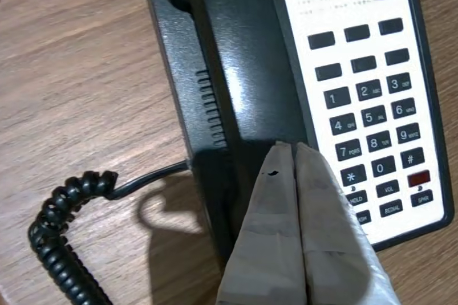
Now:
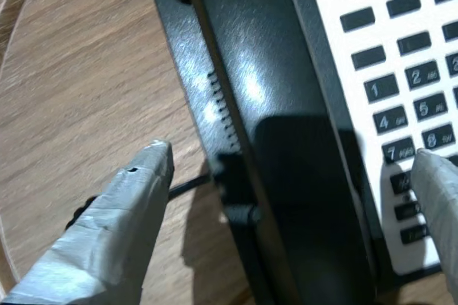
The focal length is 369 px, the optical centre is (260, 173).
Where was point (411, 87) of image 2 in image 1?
[360, 99]
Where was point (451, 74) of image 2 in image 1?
[390, 92]
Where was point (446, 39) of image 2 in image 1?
[387, 64]
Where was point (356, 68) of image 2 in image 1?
[318, 79]
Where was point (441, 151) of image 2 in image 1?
[380, 152]
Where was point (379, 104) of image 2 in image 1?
[335, 110]
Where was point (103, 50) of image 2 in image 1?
[86, 41]
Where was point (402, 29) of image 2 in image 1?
[355, 52]
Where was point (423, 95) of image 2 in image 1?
[368, 106]
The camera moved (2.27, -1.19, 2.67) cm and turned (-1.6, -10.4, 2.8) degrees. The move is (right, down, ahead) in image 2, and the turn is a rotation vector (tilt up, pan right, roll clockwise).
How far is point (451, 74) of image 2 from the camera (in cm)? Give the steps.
Same point in image 1: (390, 92)
Lens distortion: small
Without the rotation = (390, 92) rotated by (1.6, 10.4, -2.8) degrees = (468, 65)
Disparity in x = 468 − 451 = 17 px
Pixels from centre = 468 − 260 = 208 px
Depth = (focal length × move right − pixels from centre × move ahead) / disparity = (369 × 2.27 − 208 × 2.67) / 17 = (837.63 − 555.36) / 17 = 282.27 / 17 = 16.6 cm
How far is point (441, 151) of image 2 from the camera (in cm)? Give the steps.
Same point in image 1: (380, 152)
Lens distortion: small
Without the rotation = (380, 152) rotated by (1.6, 10.4, -2.8) degrees = (458, 131)
Disparity in y = 131 − 151 = -20 px
Pixels from centre = 131 − 173 = -42 px
Depth = (focal length × move down − pixels from centre × move ahead) / disparity = (369 × (-1.19) − (-42) × 2.67) / (-20) = (-439.11 − (-112.14)) / (-20) = -326.97 / (-20) = 16.3 cm
